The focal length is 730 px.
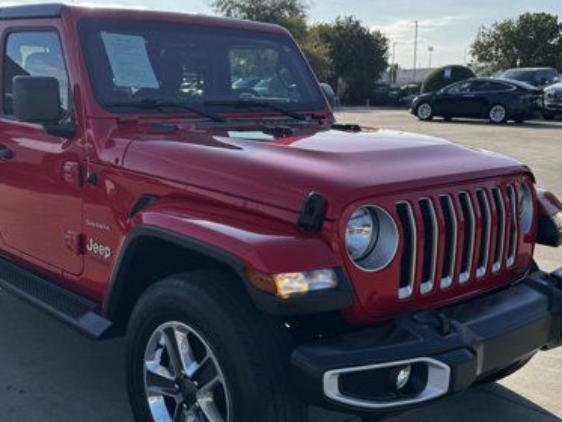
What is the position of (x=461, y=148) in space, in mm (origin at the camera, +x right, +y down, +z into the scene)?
(815, -281, 3369)

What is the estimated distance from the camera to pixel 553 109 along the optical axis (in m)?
26.6

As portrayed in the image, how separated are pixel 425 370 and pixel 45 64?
2.43 meters

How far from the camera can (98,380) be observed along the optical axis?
3.84 m

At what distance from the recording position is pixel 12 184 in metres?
3.91

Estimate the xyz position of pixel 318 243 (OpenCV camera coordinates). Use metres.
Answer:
(0.13, 0.11, 2.47)

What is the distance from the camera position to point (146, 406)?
2928mm

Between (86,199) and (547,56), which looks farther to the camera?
(547,56)

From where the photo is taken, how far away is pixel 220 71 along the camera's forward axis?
390 centimetres

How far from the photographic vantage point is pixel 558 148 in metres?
16.2

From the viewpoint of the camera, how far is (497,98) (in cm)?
2389

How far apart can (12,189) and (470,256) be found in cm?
246

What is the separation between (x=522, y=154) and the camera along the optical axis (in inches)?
584

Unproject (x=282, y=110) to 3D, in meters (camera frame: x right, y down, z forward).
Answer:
(0.01, -0.54, 3.99)

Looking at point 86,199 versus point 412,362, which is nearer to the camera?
point 412,362

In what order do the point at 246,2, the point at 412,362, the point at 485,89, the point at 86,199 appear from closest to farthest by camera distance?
the point at 412,362 → the point at 86,199 → the point at 485,89 → the point at 246,2

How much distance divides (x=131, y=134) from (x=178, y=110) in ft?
1.20

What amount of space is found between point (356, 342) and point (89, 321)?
139 centimetres

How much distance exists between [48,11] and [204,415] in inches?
85.4

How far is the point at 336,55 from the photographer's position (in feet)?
149

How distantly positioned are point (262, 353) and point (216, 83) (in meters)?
1.85

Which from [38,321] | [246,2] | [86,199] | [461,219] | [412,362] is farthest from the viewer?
[246,2]

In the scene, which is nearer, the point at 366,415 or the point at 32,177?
the point at 366,415
